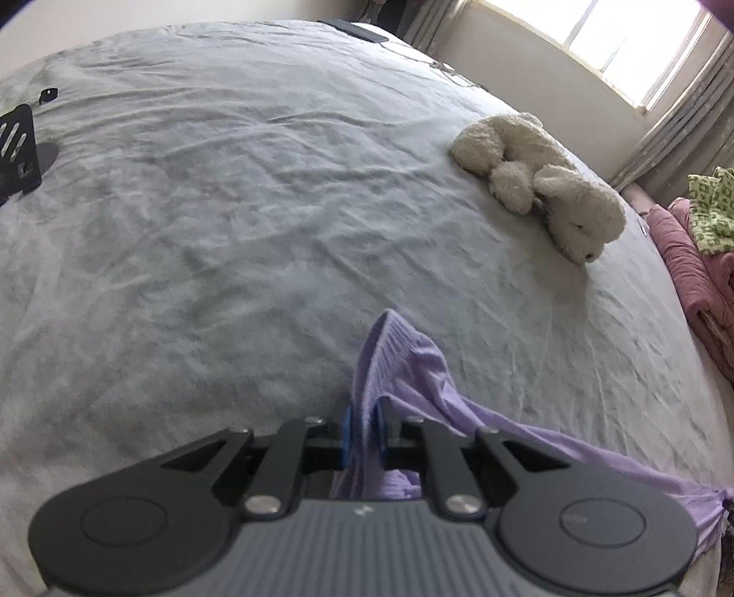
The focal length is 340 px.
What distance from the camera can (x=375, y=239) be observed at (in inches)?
10.31

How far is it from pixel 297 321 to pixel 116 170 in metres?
0.21

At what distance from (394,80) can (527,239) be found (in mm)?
522

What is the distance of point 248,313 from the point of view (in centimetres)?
18.6

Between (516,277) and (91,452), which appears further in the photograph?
(516,277)

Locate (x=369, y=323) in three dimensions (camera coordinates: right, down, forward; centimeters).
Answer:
(0.5, 0.0, 21.7)

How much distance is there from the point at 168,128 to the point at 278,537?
1.184ft

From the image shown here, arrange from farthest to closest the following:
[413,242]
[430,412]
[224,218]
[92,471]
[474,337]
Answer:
1. [413,242]
2. [474,337]
3. [224,218]
4. [430,412]
5. [92,471]

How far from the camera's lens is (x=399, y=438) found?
10.5 centimetres

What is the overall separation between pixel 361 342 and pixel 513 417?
0.12m

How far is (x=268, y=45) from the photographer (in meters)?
0.53

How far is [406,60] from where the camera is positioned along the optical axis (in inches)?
34.14

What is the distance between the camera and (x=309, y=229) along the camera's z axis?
241 millimetres

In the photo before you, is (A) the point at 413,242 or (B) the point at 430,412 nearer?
(B) the point at 430,412

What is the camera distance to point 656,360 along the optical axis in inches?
15.08

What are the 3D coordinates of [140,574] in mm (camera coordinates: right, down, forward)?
(-36, 40, 35)

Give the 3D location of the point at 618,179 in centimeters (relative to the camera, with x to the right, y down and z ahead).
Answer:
(161.2, -90.6, 157.3)

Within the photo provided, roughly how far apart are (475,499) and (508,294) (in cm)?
26.7

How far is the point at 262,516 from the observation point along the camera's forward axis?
57 millimetres

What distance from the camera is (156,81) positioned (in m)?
0.31

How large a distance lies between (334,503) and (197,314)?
0.481 ft

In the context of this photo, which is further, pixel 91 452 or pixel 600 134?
pixel 600 134

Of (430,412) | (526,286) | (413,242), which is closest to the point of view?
(430,412)
